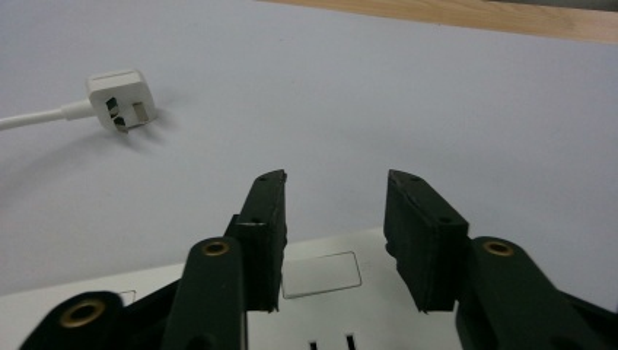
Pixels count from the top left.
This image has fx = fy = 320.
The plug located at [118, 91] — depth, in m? 0.200 m
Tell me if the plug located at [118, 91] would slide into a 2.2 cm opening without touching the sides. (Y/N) N
